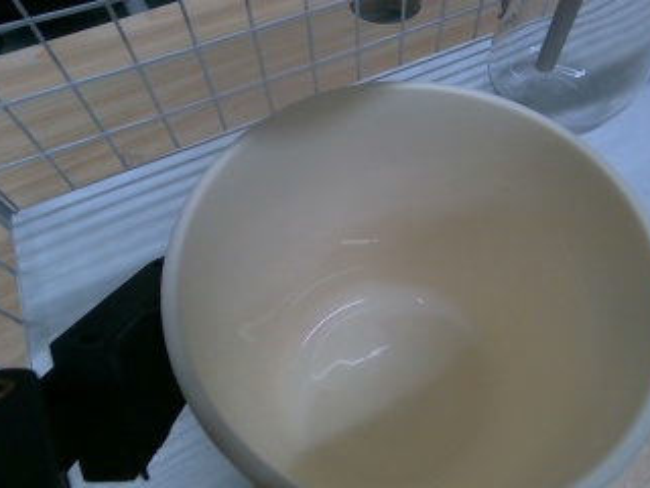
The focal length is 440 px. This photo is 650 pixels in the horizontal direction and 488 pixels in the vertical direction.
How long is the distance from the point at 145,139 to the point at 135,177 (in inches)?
1.73

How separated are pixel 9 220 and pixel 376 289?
0.176 meters

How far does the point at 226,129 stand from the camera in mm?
242

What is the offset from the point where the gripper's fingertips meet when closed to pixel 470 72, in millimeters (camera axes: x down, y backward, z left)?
(-101, -121, -61)

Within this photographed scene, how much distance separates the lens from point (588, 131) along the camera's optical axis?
20.4 cm

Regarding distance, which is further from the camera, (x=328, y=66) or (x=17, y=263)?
(x=328, y=66)

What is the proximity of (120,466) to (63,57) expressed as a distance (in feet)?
0.998

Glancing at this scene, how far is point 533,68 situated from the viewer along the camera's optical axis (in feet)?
0.615

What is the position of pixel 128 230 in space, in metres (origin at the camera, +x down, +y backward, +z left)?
(-0.006, -0.194, 0.083)

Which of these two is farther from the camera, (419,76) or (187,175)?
(419,76)

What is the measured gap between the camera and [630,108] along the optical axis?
0.211 metres

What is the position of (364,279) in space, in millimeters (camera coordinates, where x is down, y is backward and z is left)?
(10, -121, -11)

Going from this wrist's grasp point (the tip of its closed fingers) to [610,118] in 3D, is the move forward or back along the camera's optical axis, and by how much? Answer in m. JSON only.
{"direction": "forward", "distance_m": 0.090}

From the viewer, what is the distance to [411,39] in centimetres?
27.0

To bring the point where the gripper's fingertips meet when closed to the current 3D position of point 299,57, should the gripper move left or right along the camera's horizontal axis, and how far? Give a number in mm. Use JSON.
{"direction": "left", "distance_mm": 33}

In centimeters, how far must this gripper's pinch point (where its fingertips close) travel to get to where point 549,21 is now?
13.1

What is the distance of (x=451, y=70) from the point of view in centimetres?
23.6

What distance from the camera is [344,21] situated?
0.950 ft

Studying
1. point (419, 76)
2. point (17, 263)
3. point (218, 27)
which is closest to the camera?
point (17, 263)

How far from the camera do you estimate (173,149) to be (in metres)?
0.239

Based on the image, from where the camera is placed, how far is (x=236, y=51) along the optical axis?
28.1 centimetres

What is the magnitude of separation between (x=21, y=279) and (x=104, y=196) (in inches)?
1.86

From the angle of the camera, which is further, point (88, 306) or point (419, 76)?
point (419, 76)

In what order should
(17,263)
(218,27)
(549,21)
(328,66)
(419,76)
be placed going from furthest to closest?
(218,27), (328,66), (419,76), (17,263), (549,21)

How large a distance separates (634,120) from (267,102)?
0.191 metres

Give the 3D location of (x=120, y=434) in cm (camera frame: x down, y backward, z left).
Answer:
(2.8, -6.8, 3.0)
